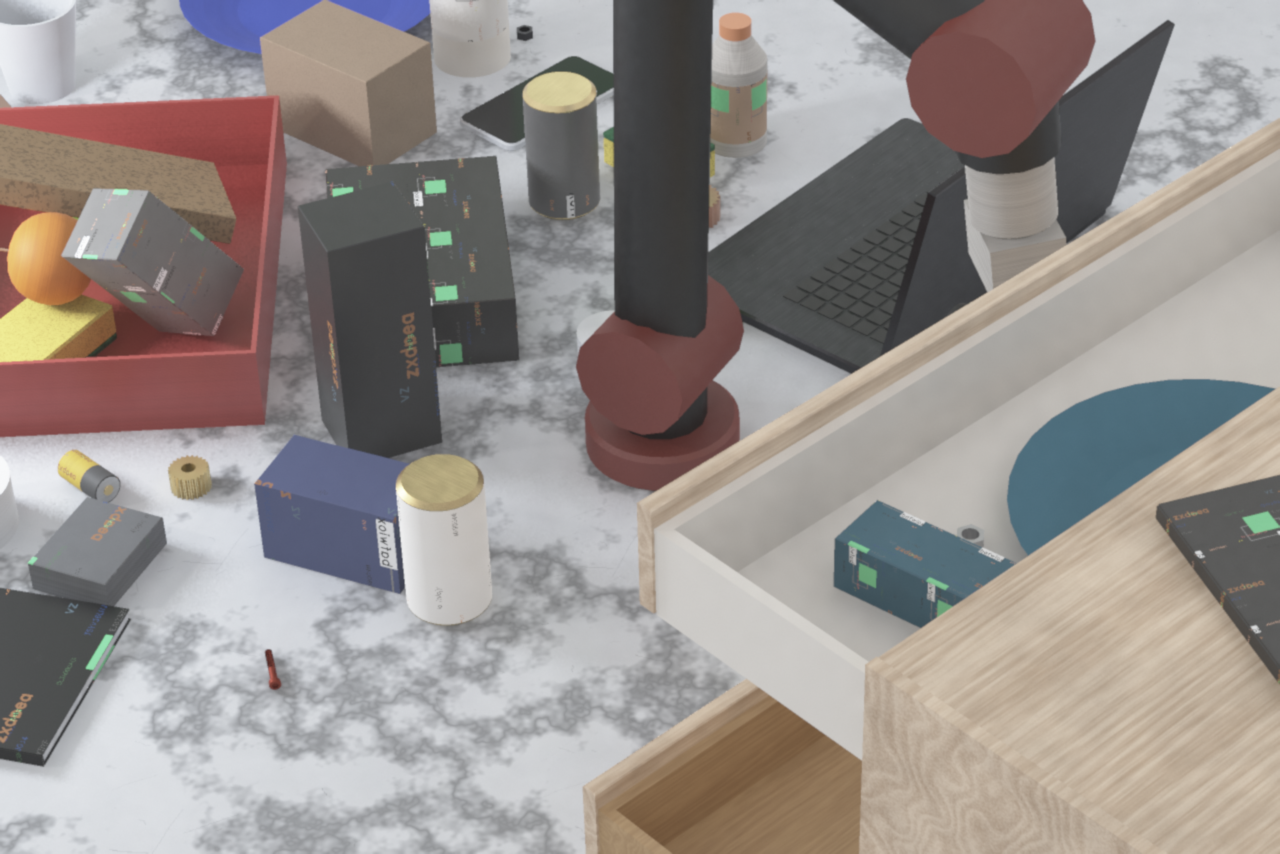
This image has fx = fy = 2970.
At what distance from the camera does the spot at (343, 43) appear?
a) 22.3 feet
b) 9.1 feet
c) 14.2 feet
d) 34.9 feet
b
depth from camera for the box at (333, 512)
a) 4.2 feet
b) 7.5 feet
b
Check whether the distance from the camera to the battery at (88, 476) is below 11 feet.
a) Yes
b) No
a
